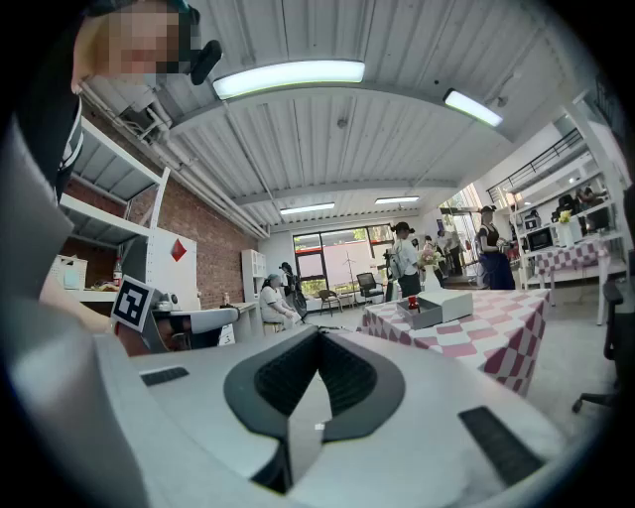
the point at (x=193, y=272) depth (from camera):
1.26 metres.
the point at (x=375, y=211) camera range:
4.87 metres.
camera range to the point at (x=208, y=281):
2.20 metres.
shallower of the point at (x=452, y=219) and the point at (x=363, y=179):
The point at (x=363, y=179).
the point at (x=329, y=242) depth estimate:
4.80 metres.
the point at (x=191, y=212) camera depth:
1.95 metres.
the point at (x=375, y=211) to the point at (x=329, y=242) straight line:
1.92 metres.
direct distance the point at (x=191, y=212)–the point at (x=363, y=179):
3.34 metres.
